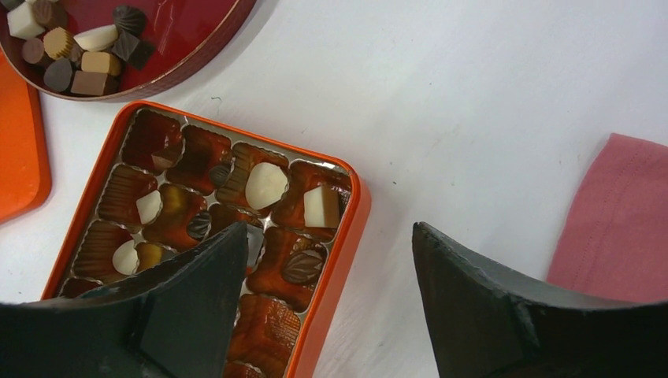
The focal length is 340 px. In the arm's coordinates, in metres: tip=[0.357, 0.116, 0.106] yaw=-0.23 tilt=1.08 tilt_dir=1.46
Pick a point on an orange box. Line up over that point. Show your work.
Orange box: pixel (342, 246)
Going straight down, the gripper lands at: (348, 234)
Error right in the picture ≈ -0.003 m
Error up in the picture ≈ -0.006 m
Picture right, in the arm's axes = (cos(yaw), sin(yaw)) = (cos(-0.23), sin(-0.23)) = (0.974, -0.228)
Picture up, in the arm's axes = (-sin(yaw), cos(yaw)) = (0.228, 0.974)
Move = error right × picture right + error up × picture up = -0.003 × (0.974, -0.228) + (-0.006) × (0.228, 0.974) = (-0.004, -0.005) m
Target = tip + move = (0.357, 0.116) + (-0.004, -0.005) = (0.353, 0.111) m
Length of the move = √((-0.004)² + (-0.005)²) = 0.006 m
Lined up before the move (within 0.02 m)? 0.006 < 0.02, so yes
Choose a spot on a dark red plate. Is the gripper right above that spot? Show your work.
Dark red plate: pixel (193, 27)
Going straight down, the gripper lands at: (348, 234)
Error right in the picture ≈ -0.145 m
Error up in the picture ≈ 0.188 m
Picture right, in the arm's axes = (cos(yaw), sin(yaw)) = (cos(-0.23), sin(-0.23)) = (0.974, -0.228)
Picture up, in the arm's axes = (-sin(yaw), cos(yaw)) = (0.228, 0.974)
Move = error right × picture right + error up × picture up = -0.145 × (0.974, -0.228) + 0.188 × (0.228, 0.974) = (-0.098, 0.216) m
Target = tip + move = (0.357, 0.116) + (-0.098, 0.216) = (0.259, 0.332) m
Length of the move = √((-0.098)² + 0.216²) = 0.237 m
Lined up (within 0.02 m)? 0.237 ≥ 0.02, so no
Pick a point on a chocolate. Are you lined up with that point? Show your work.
Chocolate: pixel (94, 83)
Going straight down, the gripper lands at: (348, 234)
Error right in the picture ≈ -0.232 m
Error up in the picture ≈ 0.138 m
Picture right, in the arm's axes = (cos(yaw), sin(yaw)) = (cos(-0.23), sin(-0.23)) = (0.974, -0.228)
Picture up, in the arm's axes = (-sin(yaw), cos(yaw)) = (0.228, 0.974)
Move = error right × picture right + error up × picture up = -0.232 × (0.974, -0.228) + 0.138 × (0.228, 0.974) = (-0.195, 0.187) m
Target = tip + move = (0.357, 0.116) + (-0.195, 0.187) = (0.162, 0.303) m
Length of the move = √((-0.195)² + 0.187²) = 0.270 m
Lined up (within 0.02 m)? 0.270 ≥ 0.02, so no
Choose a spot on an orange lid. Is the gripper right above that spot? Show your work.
Orange lid: pixel (24, 159)
Going straight down, the gripper lands at: (348, 234)
Error right in the picture ≈ -0.323 m
Error up in the picture ≈ 0.078 m
Picture right, in the arm's axes = (cos(yaw), sin(yaw)) = (cos(-0.23), sin(-0.23)) = (0.974, -0.228)
Picture up, in the arm's axes = (-sin(yaw), cos(yaw)) = (0.228, 0.974)
Move = error right × picture right + error up × picture up = -0.323 × (0.974, -0.228) + 0.078 × (0.228, 0.974) = (-0.297, 0.150) m
Target = tip + move = (0.357, 0.116) + (-0.297, 0.150) = (0.060, 0.266) m
Length of the move = √((-0.297)² + 0.150²) = 0.333 m
Lined up (within 0.02 m)? 0.333 ≥ 0.02, so no
